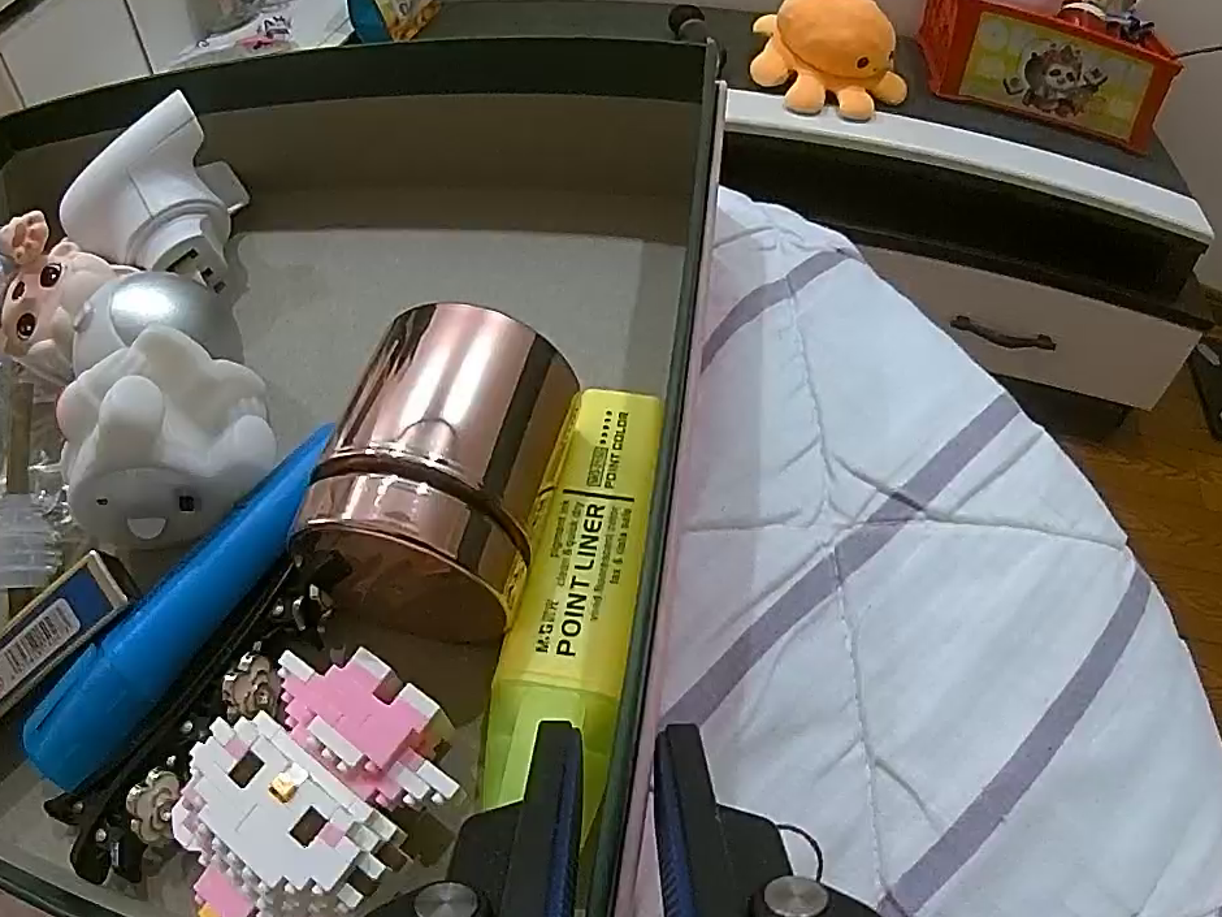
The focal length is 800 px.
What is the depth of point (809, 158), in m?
0.832
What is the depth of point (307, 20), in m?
0.909
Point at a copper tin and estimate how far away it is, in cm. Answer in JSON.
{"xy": [434, 465], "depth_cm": 13.4}
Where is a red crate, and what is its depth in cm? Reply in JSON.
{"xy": [991, 53], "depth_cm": 77.7}
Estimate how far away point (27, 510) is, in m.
0.159
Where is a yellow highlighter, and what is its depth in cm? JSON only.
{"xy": [572, 630], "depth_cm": 14.7}
